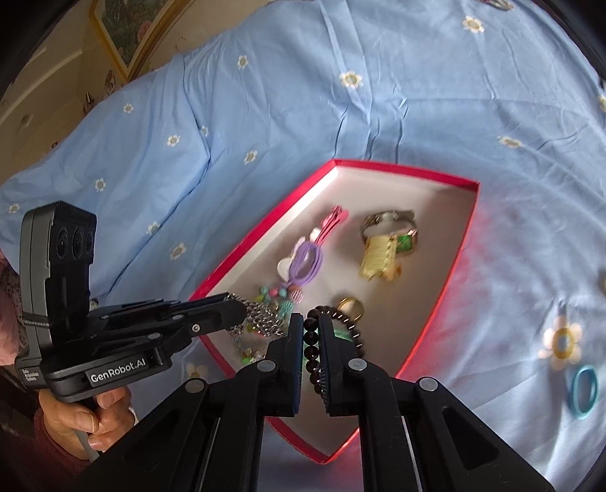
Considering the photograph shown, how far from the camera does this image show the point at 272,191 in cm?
40.0

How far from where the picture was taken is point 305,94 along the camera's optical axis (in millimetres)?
429

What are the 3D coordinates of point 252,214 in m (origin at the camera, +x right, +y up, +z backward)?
(-0.090, 0.074, -0.369)

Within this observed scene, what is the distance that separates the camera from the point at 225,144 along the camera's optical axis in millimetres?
639

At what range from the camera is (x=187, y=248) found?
1.372ft

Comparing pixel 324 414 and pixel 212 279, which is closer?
pixel 324 414

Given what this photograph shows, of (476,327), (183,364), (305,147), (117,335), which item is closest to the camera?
(117,335)

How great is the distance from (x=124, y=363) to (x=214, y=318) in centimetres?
7.0

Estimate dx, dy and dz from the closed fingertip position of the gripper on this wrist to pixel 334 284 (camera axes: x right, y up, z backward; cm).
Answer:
(2.3, 1.4, -8.3)

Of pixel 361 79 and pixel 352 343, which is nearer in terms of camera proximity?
pixel 352 343

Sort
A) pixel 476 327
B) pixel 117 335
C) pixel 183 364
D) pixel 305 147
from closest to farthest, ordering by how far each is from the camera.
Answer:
pixel 117 335 → pixel 476 327 → pixel 183 364 → pixel 305 147

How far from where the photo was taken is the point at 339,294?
20.3 cm

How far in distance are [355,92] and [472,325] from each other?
450mm

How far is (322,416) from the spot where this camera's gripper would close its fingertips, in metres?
0.075

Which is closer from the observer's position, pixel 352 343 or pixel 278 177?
pixel 352 343

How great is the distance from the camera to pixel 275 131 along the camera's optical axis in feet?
1.683

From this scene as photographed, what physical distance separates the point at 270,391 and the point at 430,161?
0.315m

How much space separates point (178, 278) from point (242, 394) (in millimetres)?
366

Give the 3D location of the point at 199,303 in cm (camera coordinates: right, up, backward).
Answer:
(-7.9, -3.2, -15.4)

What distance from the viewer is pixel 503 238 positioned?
16.3cm

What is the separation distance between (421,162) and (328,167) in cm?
13.3

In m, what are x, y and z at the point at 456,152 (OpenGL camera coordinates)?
(0.206, 0.149, -0.251)

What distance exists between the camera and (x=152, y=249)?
505mm

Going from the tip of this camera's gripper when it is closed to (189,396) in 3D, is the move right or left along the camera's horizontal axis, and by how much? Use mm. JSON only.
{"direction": "left", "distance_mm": 41}

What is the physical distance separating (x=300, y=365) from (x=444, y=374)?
10.5cm

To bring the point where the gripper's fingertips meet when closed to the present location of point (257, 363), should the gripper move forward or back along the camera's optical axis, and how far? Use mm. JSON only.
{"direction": "back", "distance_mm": 48}

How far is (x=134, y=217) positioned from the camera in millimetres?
529
